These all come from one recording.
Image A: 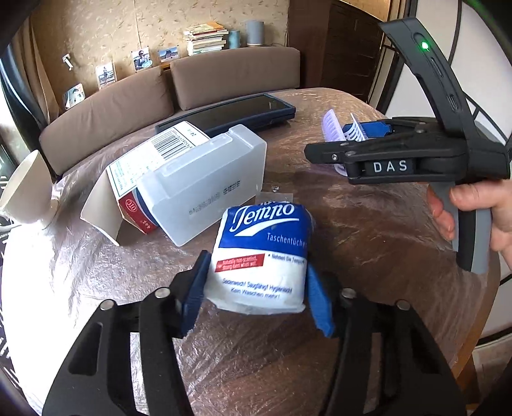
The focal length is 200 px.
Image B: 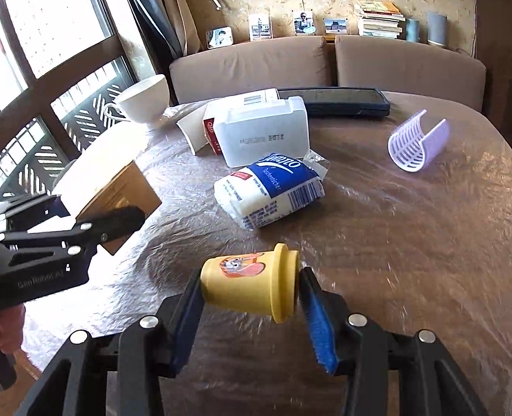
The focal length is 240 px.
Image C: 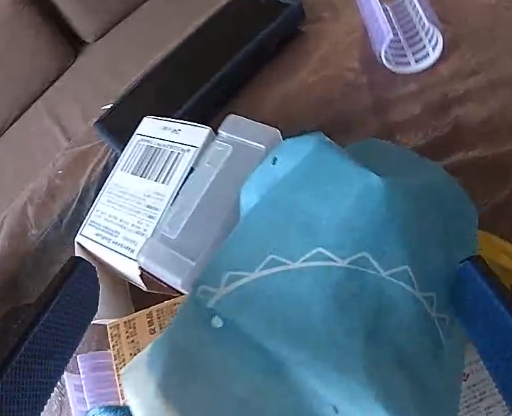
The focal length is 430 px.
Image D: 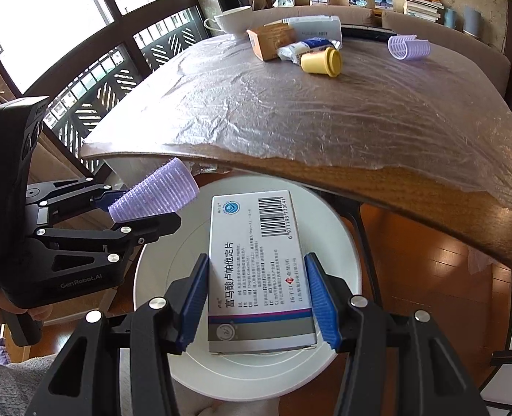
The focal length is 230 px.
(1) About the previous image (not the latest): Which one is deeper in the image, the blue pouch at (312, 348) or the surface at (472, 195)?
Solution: The surface at (472, 195) is further.
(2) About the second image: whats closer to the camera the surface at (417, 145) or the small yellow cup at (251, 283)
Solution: The small yellow cup at (251, 283) is closer to the camera.
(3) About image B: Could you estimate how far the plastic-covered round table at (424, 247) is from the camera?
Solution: The camera is 138 millimetres from the plastic-covered round table at (424, 247).
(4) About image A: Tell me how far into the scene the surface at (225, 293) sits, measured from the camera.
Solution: It's about 91 millimetres away.
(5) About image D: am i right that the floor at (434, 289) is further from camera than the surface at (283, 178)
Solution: Yep.
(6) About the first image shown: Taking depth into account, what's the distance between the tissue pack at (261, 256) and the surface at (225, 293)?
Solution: ~26 millimetres
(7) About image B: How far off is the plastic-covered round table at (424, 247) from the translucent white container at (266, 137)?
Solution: About 154 millimetres.
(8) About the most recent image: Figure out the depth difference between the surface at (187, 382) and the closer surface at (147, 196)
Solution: The surface at (187, 382) is 26 millimetres farther back.
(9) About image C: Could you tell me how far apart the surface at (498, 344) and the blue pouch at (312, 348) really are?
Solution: Just about 46 millimetres.
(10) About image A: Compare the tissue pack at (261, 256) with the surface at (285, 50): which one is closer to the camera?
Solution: Pretty sure it's the tissue pack at (261, 256).
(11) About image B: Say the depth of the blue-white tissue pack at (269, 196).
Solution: The depth is 166 millimetres.
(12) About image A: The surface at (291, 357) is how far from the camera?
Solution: Around 88 millimetres.
